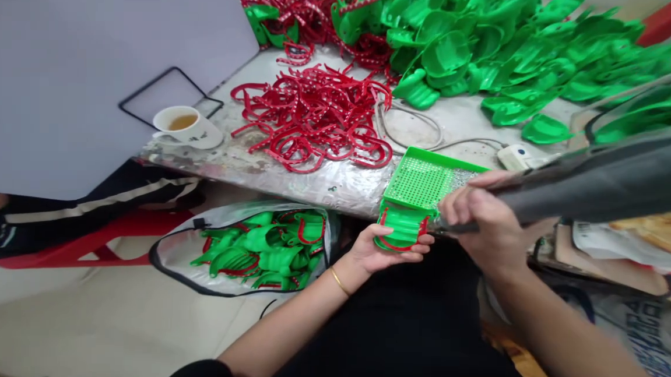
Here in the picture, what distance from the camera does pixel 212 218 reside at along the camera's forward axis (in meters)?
0.486

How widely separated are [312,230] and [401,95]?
0.483 meters

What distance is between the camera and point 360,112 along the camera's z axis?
0.375m

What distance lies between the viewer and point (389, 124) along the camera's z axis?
0.418 meters

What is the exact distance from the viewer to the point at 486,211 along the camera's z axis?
0.123 metres

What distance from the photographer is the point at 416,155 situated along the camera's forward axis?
0.352 meters

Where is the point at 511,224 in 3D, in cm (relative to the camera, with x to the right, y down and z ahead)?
(12.5, 3.4, 11.8)

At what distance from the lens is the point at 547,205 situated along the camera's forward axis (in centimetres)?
10.3

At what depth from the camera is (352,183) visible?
0.361 meters

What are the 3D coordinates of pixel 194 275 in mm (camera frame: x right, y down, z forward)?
(-312, 260, 433)

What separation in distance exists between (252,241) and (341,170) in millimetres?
328

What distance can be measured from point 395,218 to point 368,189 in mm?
86

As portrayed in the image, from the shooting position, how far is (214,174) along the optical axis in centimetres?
38.4

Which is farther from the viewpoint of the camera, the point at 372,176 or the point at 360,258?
the point at 372,176

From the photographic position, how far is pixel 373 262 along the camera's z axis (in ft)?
0.915

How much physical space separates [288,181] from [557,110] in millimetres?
718

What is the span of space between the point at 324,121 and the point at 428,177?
266 millimetres

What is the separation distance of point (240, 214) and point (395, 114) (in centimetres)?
50.1

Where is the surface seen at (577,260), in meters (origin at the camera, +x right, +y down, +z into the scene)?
(0.424, 0.168, 0.278)
